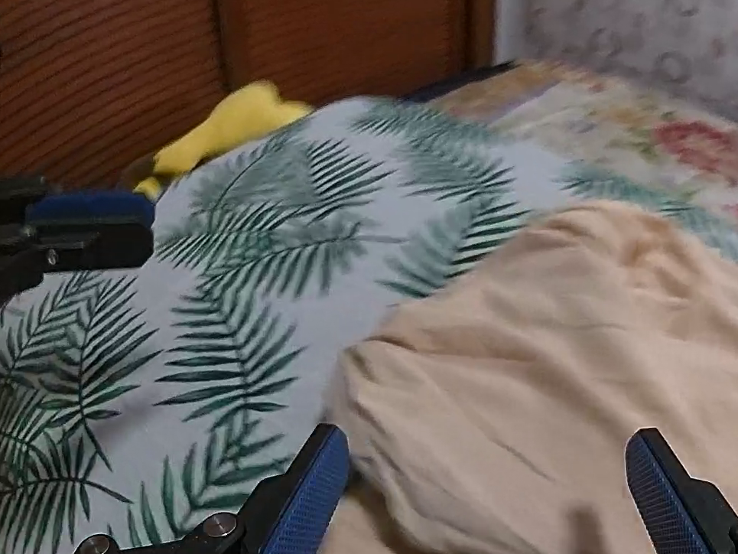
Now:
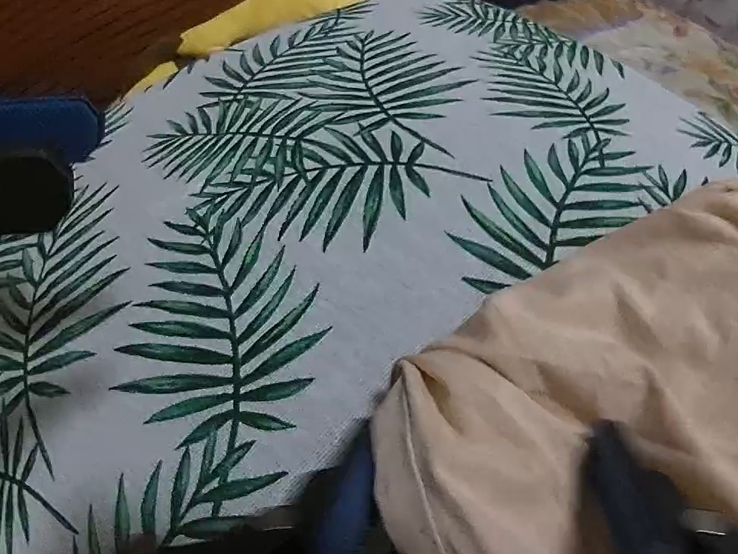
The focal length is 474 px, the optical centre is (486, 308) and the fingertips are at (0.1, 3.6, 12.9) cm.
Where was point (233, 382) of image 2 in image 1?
[243, 387]
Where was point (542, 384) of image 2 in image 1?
[433, 347]
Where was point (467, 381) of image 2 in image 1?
[379, 352]
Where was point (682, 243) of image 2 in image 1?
[532, 252]
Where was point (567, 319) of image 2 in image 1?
[449, 311]
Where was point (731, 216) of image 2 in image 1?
[566, 227]
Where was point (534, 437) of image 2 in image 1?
[422, 376]
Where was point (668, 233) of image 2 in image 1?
[522, 248]
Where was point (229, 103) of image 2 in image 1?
[213, 210]
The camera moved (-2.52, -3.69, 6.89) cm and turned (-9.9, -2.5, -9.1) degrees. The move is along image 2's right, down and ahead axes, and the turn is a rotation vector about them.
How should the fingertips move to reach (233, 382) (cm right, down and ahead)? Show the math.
Match in image 1: (243, 387)
Lens distortion: significant, but it mostly cancels in the depth
Corrected for the turn = (243, 387) rotated by (9.9, 2.5, 9.1) degrees = (267, 267)
Parallax in y = 267 − 382 = -115 px
Pixels from centre = 267 − 308 = -41 px
Depth = (focal length × move down − pixels from centre × move ahead) / parallax = (474 × (-3.69) − (-41) × 6.89) / (-115) = (-1749.06 − (-282.49)) / (-115) = -1466.57 / (-115) = 12.8 cm
Right of the camera ≈ -7.7 cm
Down from the camera ≈ 2.3 cm
Offset = (right, down, depth) − fingertips = (-7.7, 2.3, 12.8) − (0.1, 3.6, 12.9) = (-7.8, -1.3, -0.1) cm
Between the fingers? no
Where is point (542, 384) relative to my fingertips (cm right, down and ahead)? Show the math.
Match in image 1: (433, 347)
Lens distortion: small
Corrected for the turn = (433, 347) rotated by (9.9, 2.5, 9.1) degrees = (455, 258)
Parallax in y = 258 − 384 = -126 px
Pixels from centre = 258 − 308 = -50 px
Depth = (focal length × move down − pixels from centre × move ahead) / parallax = (474 × (-3.69) − (-50) × 6.89) / (-126) = (-1749.06 − (-344.5)) / (-126) = -1404.56 / (-126) = 11.1 cm
Right of the camera = (x − centre x) × depth / focal length = (542 − 486) × 11.1 / 474 = 1.3 cm
Down from the camera = (y − centre y) × depth / focal length = (384 − 308) × 11.1 / 474 = 1.8 cm
Offset = (right, down, depth) − fingertips = (1.3, 1.8, 11.1) − (0.1, 3.6, 12.9) = (1.2, -1.8, -1.8) cm
Between the fingers? no
